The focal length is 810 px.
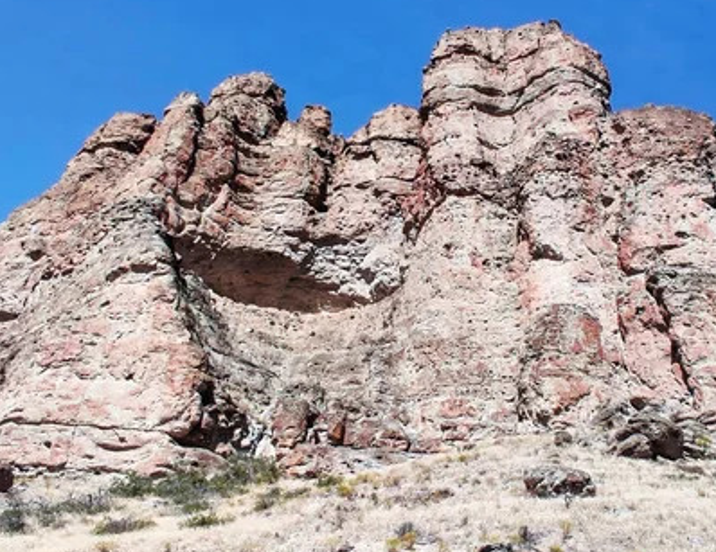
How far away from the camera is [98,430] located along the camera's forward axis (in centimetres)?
2482

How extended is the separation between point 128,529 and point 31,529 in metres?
2.28

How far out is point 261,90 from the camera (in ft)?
134

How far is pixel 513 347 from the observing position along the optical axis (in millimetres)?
27354

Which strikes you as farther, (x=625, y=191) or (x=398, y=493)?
(x=625, y=191)

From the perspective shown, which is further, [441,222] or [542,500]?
[441,222]

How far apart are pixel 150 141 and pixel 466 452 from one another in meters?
23.5

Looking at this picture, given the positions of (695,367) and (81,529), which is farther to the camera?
(695,367)

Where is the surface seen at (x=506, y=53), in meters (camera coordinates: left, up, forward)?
(-7.11, 10.69, 38.54)

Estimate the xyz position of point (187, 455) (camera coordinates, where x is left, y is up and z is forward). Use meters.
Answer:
(4.92, -5.22, 23.99)

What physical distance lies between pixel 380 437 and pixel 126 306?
975 centimetres

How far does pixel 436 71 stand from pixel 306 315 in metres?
13.3

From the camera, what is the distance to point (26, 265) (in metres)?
36.5

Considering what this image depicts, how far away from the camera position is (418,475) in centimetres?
2010

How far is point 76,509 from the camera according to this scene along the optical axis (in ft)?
65.3

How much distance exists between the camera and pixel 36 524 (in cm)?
1844

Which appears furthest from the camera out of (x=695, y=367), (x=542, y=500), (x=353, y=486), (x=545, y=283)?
(x=545, y=283)

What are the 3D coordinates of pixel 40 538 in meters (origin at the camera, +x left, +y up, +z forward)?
(6.39, -5.30, 16.85)

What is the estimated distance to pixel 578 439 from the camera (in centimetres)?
2208

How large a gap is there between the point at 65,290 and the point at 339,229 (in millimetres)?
10965

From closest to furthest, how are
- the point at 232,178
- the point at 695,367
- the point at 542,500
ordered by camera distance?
the point at 542,500 < the point at 695,367 < the point at 232,178

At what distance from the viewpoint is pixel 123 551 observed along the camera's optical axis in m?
15.3

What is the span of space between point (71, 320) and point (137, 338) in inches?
121
